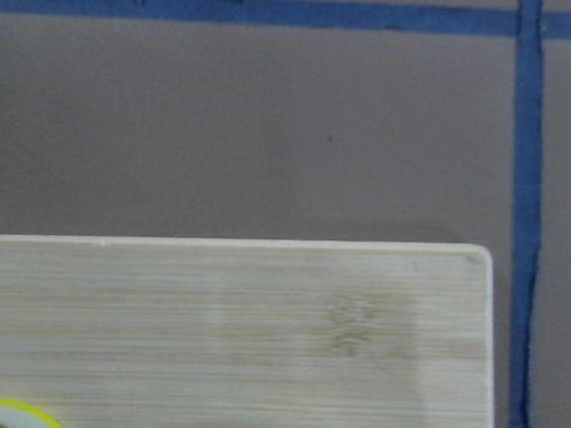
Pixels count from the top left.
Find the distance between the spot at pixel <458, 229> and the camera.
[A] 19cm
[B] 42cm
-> A
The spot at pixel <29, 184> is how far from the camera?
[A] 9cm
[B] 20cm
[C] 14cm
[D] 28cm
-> B
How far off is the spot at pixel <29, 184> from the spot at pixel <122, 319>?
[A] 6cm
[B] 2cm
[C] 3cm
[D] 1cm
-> A
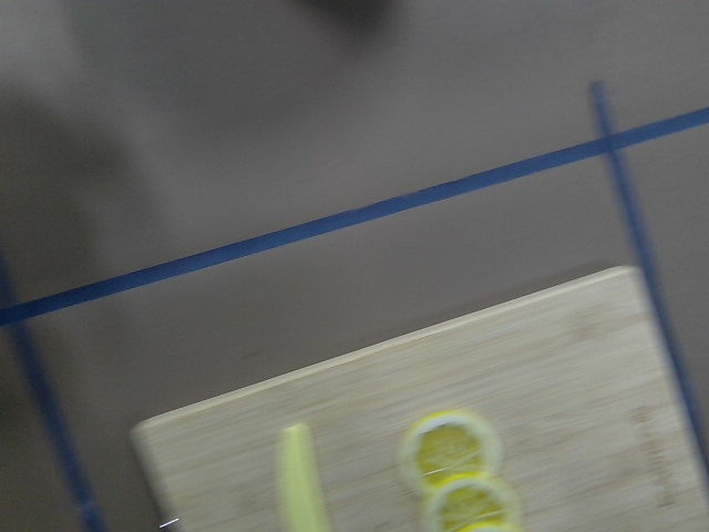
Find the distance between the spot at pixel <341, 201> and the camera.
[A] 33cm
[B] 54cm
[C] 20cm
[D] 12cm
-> A
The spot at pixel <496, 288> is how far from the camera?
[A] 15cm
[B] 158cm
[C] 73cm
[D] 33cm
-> D
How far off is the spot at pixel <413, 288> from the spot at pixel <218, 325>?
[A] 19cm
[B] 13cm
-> B
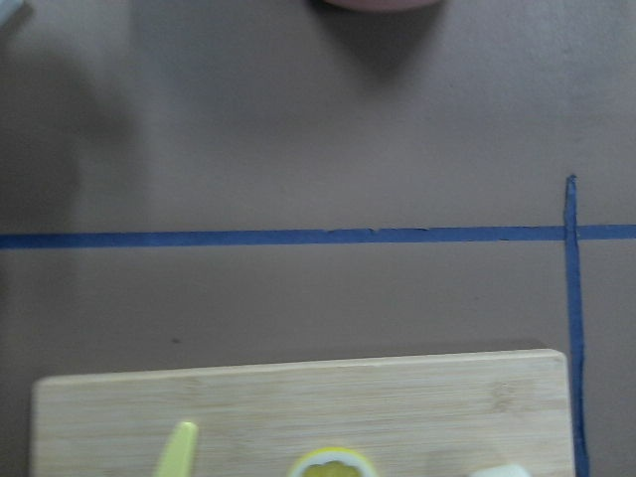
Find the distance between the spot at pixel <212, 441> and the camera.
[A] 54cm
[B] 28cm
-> B
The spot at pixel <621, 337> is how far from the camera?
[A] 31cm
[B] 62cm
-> A
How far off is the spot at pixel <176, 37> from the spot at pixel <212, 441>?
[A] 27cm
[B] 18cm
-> A
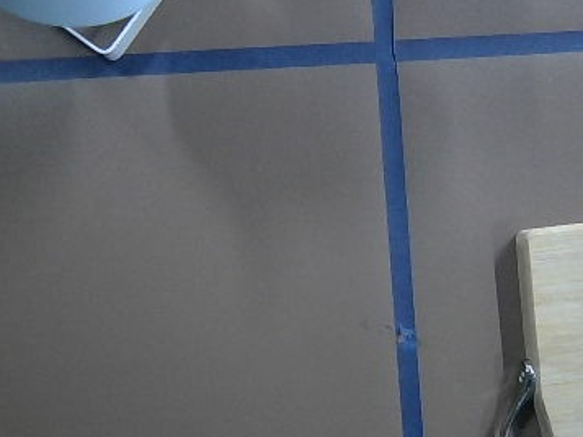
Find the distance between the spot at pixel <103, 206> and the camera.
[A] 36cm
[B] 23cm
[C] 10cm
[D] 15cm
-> A
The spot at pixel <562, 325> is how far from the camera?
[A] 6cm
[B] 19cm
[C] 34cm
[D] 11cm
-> C
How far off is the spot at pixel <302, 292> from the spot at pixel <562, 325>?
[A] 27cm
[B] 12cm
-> B
